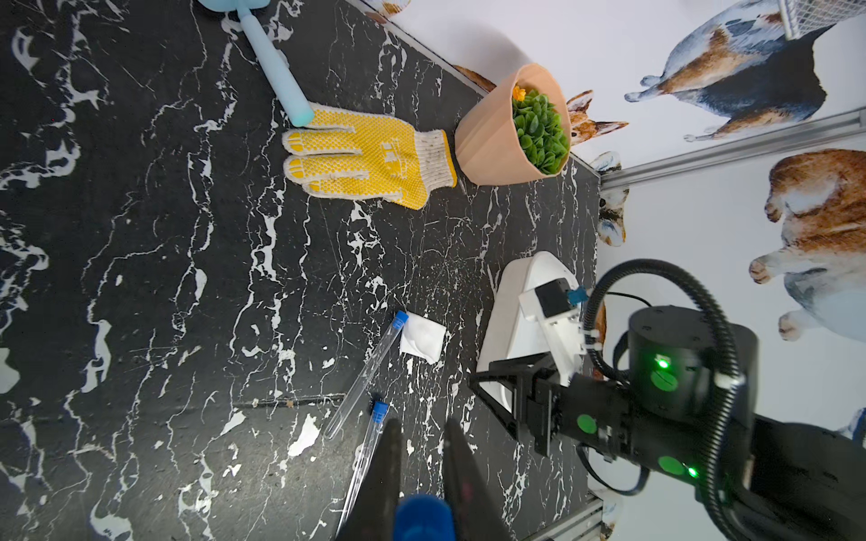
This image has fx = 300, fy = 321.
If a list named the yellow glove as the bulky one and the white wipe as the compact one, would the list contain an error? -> no
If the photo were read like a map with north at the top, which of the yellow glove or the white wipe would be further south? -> the white wipe
